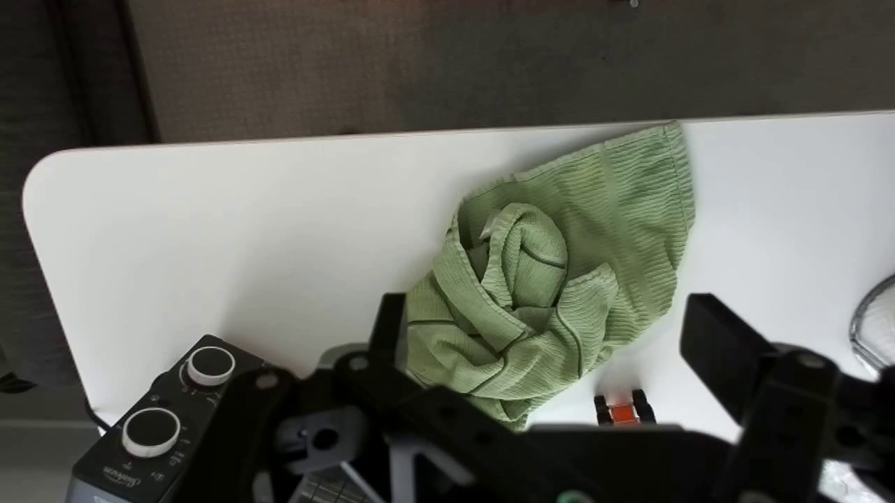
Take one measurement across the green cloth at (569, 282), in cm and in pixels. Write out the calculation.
True size: about 20.1 cm
Opposite edges: (491, 183), (619, 346)
Size in the image = sqrt((619 - 491)^2 + (346 - 183)^2) = 207 px
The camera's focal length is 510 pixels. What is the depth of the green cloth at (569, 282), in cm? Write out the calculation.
Depth = focal length * true size / size in the image = 510 * 20.1 / 207 = 49.5 cm
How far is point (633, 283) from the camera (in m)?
0.479
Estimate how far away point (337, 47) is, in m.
1.219
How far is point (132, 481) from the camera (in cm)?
39.9
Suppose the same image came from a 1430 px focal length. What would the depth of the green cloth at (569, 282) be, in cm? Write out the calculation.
Depth = focal length * true size / size in the image = 1430 * 20.1 / 207 = 138.9 cm
